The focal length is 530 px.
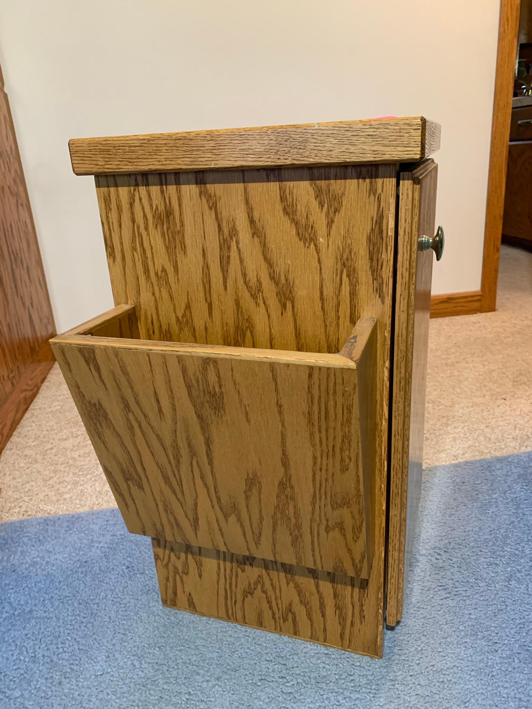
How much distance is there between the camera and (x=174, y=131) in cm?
171

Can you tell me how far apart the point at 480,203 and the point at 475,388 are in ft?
2.58

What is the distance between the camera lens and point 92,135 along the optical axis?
168cm

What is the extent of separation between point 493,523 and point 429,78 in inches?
57.0

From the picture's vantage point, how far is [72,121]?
65.7 inches

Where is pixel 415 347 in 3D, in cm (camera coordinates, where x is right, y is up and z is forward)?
(19, 1, 67)

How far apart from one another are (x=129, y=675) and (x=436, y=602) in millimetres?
458

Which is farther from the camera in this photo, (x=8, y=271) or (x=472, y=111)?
(x=472, y=111)

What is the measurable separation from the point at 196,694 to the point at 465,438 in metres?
0.84

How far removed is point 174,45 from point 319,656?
1667 mm

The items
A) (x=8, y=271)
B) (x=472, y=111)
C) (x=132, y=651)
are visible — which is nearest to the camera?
(x=132, y=651)

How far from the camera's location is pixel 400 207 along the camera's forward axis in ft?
1.75

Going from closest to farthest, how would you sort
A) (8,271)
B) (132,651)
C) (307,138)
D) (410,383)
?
1. (307,138)
2. (410,383)
3. (132,651)
4. (8,271)

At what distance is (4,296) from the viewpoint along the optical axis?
1.45 metres

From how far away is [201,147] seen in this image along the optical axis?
552mm

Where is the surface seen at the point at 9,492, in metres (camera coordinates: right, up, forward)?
(-0.56, -0.30, 1.17)

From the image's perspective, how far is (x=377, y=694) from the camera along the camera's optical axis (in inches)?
26.7

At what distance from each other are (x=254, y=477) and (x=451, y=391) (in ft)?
3.41

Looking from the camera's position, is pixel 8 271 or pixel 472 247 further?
pixel 472 247

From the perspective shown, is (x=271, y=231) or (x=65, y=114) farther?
(x=65, y=114)

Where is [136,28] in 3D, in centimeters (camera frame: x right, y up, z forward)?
(-39, 98, 160)

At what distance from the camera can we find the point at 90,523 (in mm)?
1042

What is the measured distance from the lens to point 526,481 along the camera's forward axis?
1.09m
